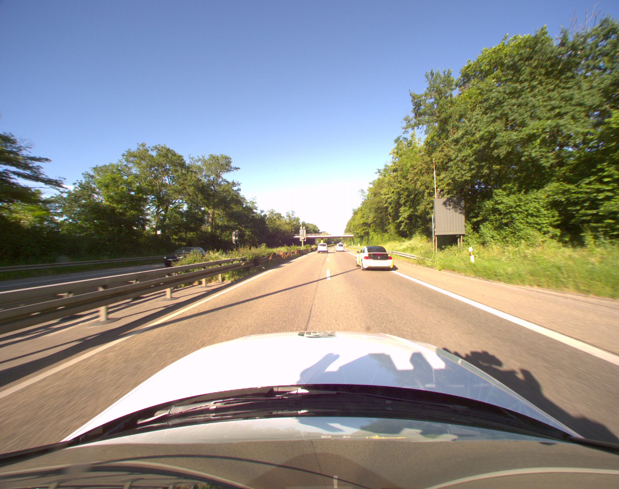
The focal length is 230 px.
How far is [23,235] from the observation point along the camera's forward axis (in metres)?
16.8

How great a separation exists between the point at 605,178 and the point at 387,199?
22678 millimetres

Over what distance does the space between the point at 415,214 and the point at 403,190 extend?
344 centimetres

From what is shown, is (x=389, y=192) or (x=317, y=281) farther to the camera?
(x=389, y=192)

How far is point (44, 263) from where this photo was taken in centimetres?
1734

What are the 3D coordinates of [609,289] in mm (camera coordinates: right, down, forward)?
(7899, 1224, 6198)

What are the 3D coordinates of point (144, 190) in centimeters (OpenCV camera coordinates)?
(-2035, -619, 2779)

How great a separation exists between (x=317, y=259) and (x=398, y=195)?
48.0 feet

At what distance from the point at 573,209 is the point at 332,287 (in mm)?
11397

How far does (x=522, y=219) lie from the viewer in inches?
476

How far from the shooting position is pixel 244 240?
62.2 metres

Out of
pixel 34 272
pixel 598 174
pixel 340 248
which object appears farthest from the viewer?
pixel 340 248

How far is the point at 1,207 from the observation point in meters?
16.8

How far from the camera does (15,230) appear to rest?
16.6 m

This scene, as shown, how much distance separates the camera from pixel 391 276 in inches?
436

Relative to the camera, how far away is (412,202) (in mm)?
28935

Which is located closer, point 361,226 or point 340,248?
point 340,248

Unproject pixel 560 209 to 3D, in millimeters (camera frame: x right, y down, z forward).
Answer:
(11822, -1611, 11090)

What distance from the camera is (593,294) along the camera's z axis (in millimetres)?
6393

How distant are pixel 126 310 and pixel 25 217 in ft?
88.3

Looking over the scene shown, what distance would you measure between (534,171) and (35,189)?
29.8 metres

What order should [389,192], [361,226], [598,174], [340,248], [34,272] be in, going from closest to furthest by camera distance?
[598,174] → [34,272] → [389,192] → [340,248] → [361,226]

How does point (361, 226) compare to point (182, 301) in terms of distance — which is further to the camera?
point (361, 226)
